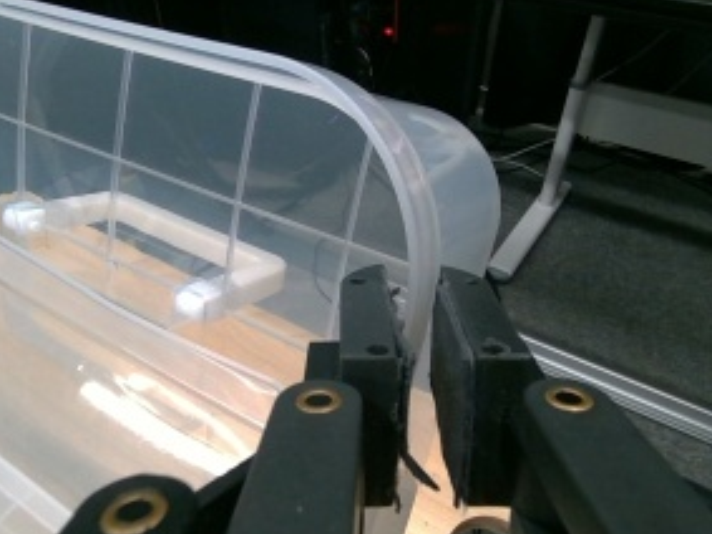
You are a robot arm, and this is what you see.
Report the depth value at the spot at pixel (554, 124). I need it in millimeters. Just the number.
1861

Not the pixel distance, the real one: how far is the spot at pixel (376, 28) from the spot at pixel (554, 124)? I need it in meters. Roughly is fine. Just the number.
0.68

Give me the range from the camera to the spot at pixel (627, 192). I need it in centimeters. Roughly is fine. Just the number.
164

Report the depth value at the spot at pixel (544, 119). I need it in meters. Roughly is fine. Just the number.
1.85

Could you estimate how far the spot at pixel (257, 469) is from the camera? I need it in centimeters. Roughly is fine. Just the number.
6

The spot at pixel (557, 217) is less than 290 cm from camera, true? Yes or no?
yes

